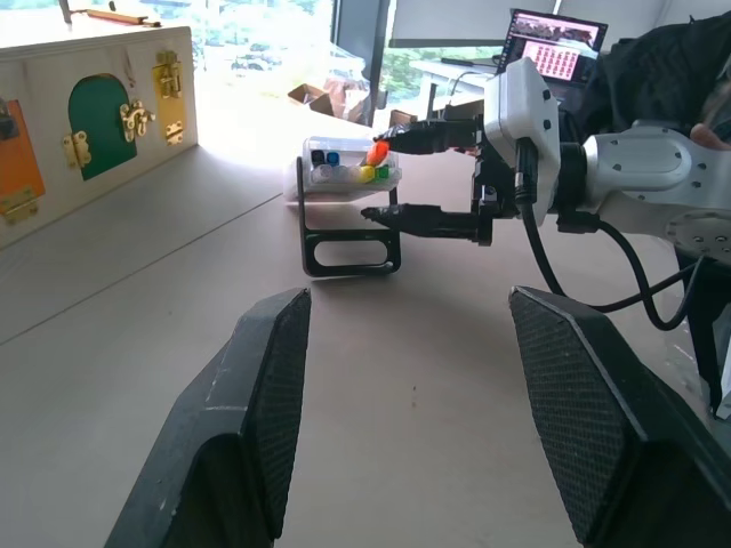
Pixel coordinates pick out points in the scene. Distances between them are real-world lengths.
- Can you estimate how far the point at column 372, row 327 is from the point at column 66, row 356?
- Just about 18 cm.
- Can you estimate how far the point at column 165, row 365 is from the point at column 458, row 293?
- Just about 21 cm.
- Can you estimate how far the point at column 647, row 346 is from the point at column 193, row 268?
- Just about 34 cm.
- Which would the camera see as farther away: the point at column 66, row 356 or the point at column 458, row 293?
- The point at column 458, row 293 is further.
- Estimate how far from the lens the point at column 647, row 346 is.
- Somewhere near 33 cm.
